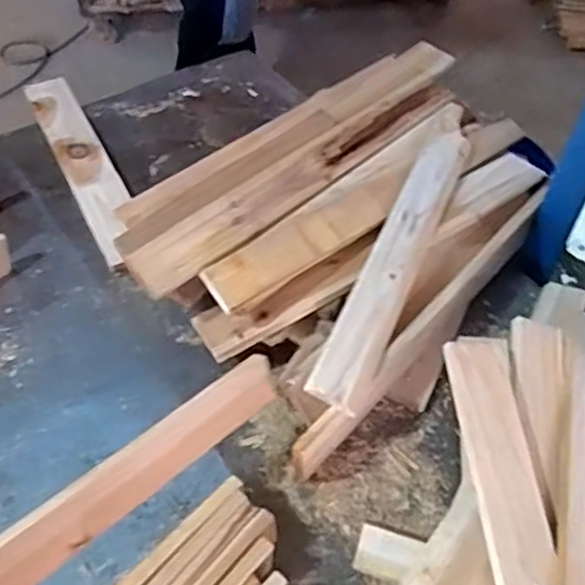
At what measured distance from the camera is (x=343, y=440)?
2.448 feet

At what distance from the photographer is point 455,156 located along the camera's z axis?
893mm

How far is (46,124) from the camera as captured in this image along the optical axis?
107.9cm

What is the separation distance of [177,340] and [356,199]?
28.5 centimetres

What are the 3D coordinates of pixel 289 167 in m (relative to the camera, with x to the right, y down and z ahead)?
(-0.003, -0.160, 0.849)

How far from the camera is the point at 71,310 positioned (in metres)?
0.87

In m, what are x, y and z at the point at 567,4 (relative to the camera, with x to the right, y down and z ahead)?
(0.946, -0.987, 2.233)

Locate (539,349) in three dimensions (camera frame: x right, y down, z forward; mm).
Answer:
(253, 57, 695)

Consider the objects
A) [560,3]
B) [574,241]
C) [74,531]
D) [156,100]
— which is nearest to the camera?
[74,531]

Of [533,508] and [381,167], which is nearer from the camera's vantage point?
[533,508]

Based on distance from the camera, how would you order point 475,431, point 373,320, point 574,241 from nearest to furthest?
point 475,431 < point 373,320 < point 574,241

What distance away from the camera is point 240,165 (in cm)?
84.9

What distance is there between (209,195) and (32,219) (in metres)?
0.30

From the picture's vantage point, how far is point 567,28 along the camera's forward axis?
7.327 feet

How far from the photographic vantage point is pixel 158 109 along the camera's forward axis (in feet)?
3.65

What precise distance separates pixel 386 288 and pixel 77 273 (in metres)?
0.41

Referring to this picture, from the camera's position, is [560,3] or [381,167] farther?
[560,3]

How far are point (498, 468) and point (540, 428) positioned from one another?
0.07 metres

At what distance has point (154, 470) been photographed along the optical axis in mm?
617

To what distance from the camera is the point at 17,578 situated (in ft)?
1.77

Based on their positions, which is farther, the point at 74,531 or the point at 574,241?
the point at 574,241

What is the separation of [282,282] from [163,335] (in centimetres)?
17.8

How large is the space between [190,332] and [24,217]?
321 mm
